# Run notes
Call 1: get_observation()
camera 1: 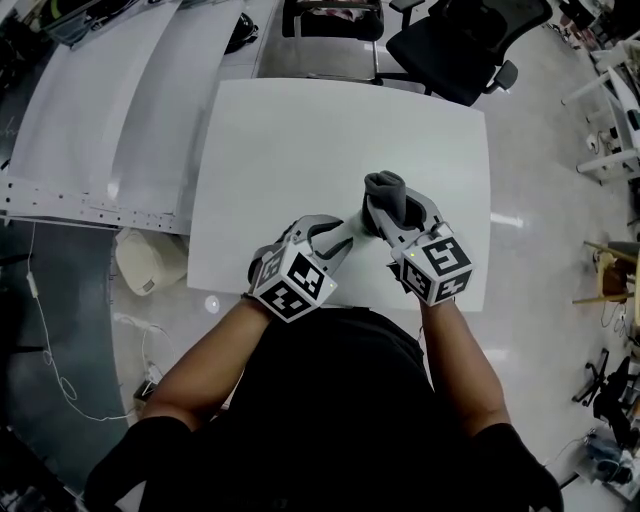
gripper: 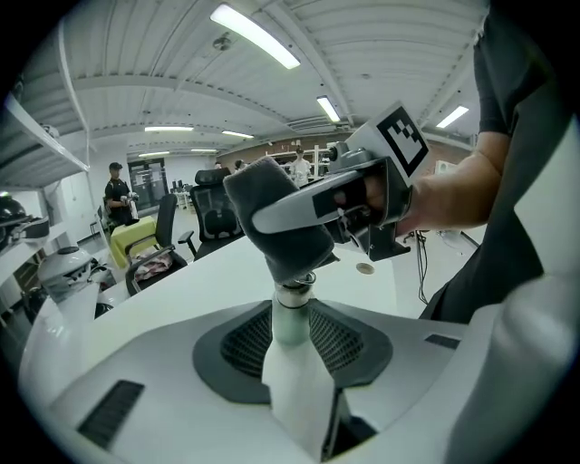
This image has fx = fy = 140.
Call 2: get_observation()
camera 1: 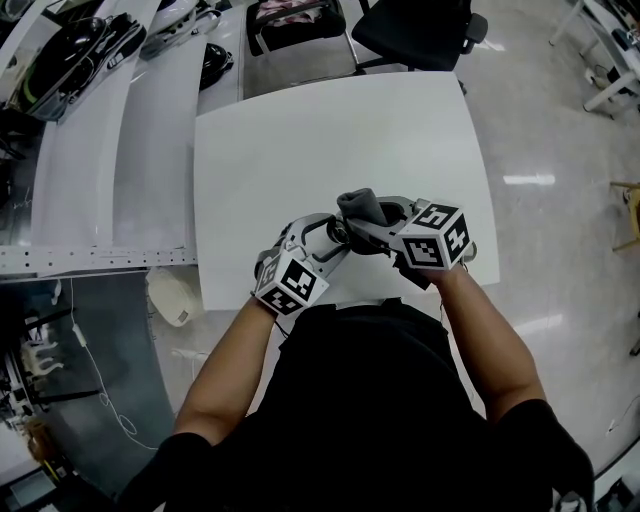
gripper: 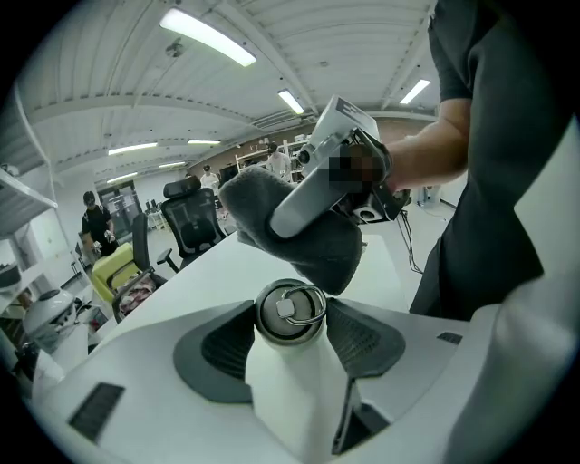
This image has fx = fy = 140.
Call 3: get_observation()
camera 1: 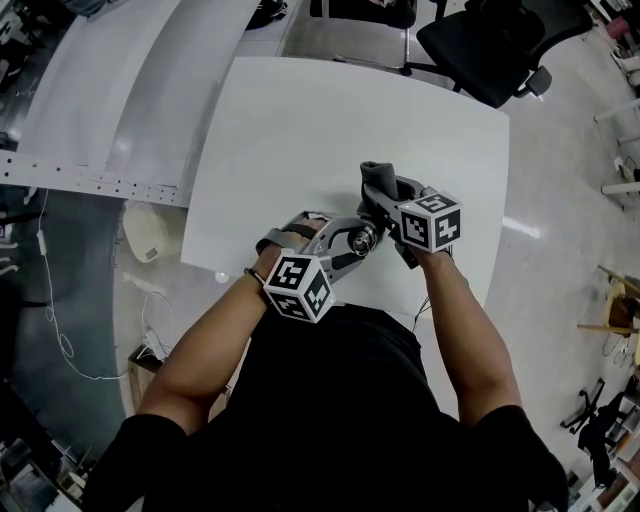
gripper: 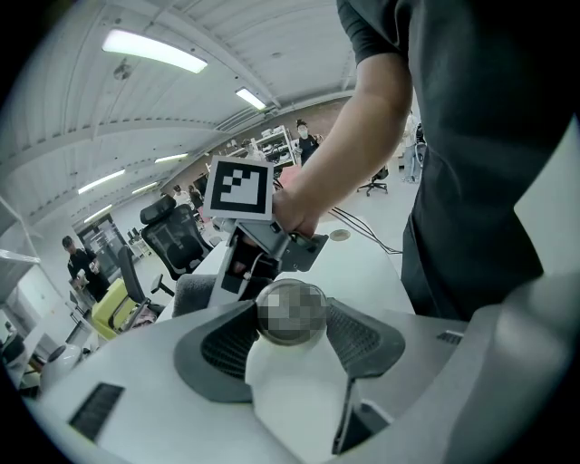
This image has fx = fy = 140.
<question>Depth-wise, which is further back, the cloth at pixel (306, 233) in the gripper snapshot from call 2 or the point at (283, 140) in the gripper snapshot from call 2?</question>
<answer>the point at (283, 140) in the gripper snapshot from call 2</answer>
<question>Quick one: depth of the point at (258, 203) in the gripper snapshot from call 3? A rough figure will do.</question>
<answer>0.13m</answer>
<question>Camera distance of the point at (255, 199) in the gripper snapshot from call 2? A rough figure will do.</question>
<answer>0.10m</answer>
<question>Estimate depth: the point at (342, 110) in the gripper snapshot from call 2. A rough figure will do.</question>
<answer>0.11m</answer>
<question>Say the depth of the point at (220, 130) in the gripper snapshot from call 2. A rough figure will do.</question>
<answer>3.66m</answer>
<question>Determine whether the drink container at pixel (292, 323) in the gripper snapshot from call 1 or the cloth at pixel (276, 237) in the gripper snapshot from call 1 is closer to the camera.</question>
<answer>the cloth</answer>
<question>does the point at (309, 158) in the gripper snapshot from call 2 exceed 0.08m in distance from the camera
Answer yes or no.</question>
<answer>yes</answer>
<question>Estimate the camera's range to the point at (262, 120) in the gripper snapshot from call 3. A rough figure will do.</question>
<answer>3.56m</answer>
